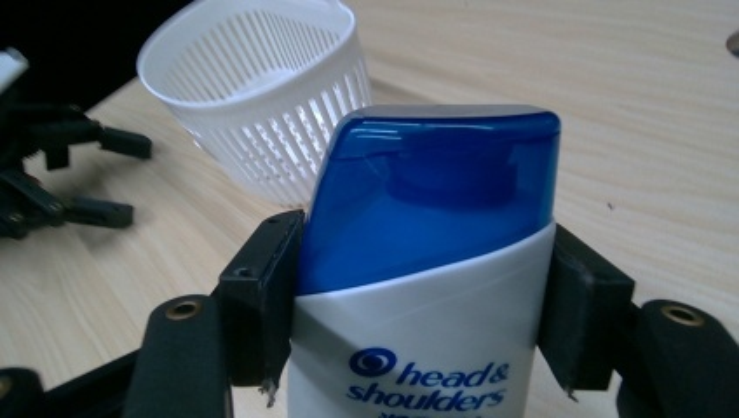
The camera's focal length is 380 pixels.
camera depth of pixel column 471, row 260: 7 cm
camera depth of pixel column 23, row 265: 32 cm
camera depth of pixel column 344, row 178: 7 cm
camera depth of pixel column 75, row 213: 28 cm
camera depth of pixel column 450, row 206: 7 cm
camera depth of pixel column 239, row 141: 22 cm
